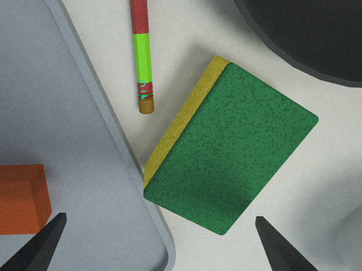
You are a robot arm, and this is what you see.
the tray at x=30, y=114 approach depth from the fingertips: 3.6 cm.
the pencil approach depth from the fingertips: 3.2 cm.
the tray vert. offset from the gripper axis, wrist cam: Up by 5.1 cm.
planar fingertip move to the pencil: Left by 1.1 cm / up by 8.8 cm.
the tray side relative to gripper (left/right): Left.
